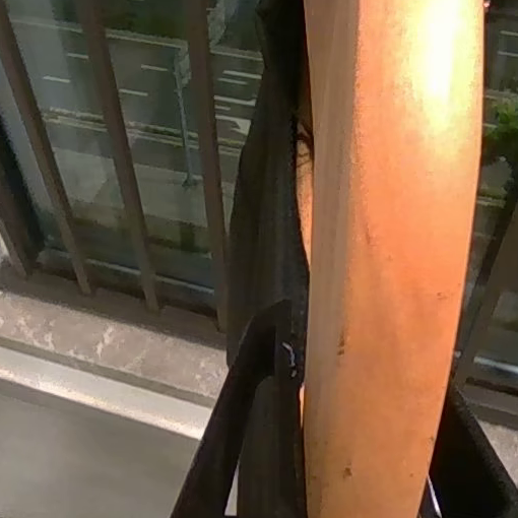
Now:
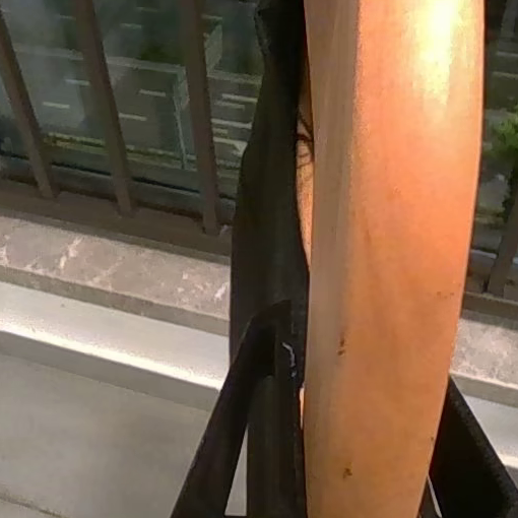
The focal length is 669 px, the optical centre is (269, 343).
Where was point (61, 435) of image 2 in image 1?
[93, 482]
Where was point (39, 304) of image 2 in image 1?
[76, 374]
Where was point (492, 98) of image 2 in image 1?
hidden
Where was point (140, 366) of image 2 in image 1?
[161, 426]
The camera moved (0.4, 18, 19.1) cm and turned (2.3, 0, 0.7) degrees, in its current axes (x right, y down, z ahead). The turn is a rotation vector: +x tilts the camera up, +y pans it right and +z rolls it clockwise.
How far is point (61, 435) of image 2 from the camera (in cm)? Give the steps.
In image 1: (93, 482)
Lens distortion: small
Without the rotation = (93, 482) rotated by (-2.3, 0, -0.7) degrees = (93, 512)
Parallax in y = 512 - 435 = 77 px
Pixels from centre = 512 - 343 = 169 px
Depth = (focal length × move down - pixels from centre × move ahead) / parallax = (669 × 18 - 169 × 19.1) / 77 = (12042 - 3227.9) / 77 = 8814.1 / 77 = 114.5 cm
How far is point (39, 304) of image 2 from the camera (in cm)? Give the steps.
In image 1: (76, 374)
Lens distortion: small
Without the rotation = (76, 374) rotated by (-2.3, 0, -0.7) degrees = (76, 403)
Parallax in y = 403 - 304 = 99 px
Pixels from centre = 403 - 343 = 60 px
Depth = (focal length × move down - pixels from centre × move ahead) / parallax = (669 × 18 - 60 × 19.1) / 99 = (12042 - 1146) / 99 = 10896 / 99 = 110.1 cm
